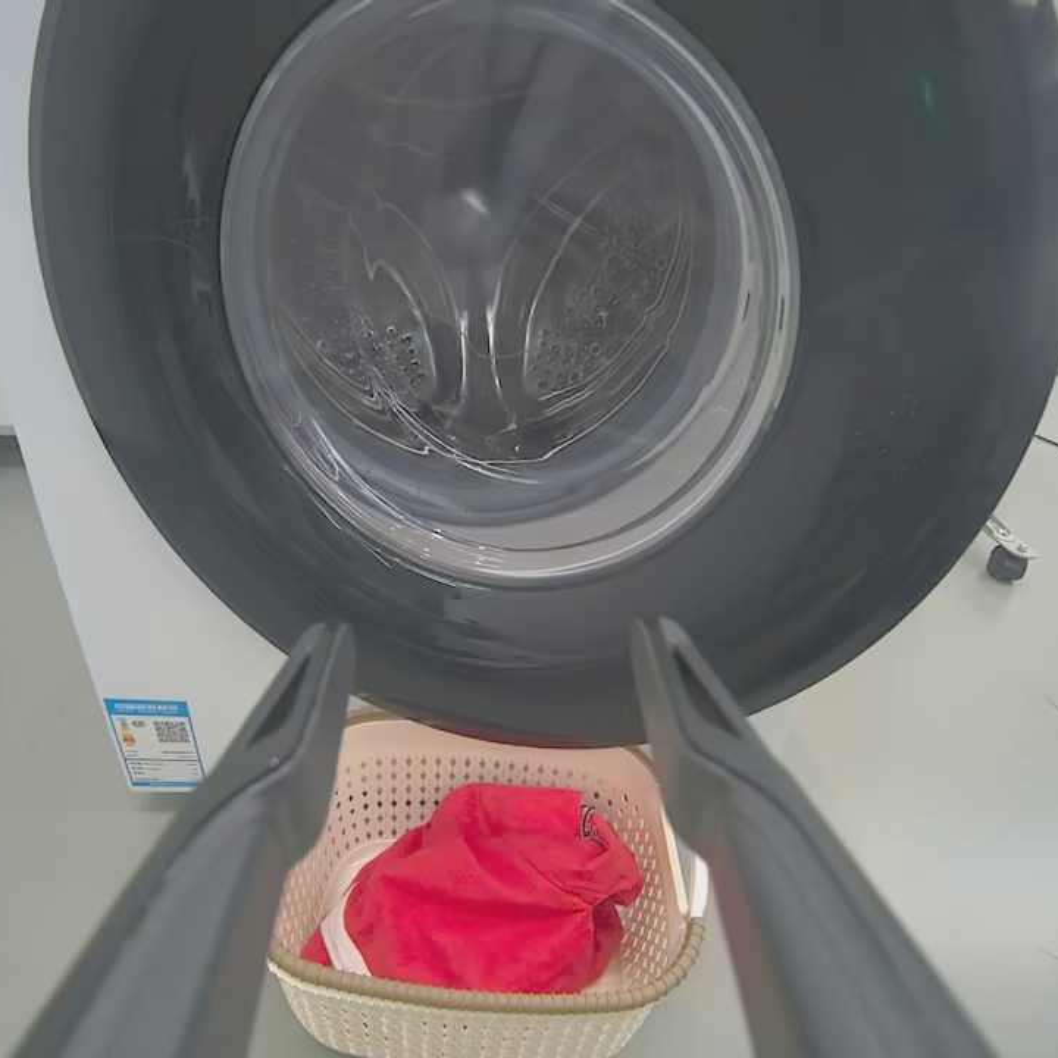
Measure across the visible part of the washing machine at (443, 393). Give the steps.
Actual span: about 46.5 cm
Edge pixels: (5, 393), (1046, 393)
Apparent span = 1046 - 5 = 1041 px
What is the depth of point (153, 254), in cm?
32.3
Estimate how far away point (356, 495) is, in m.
0.40
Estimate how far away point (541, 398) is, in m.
0.40
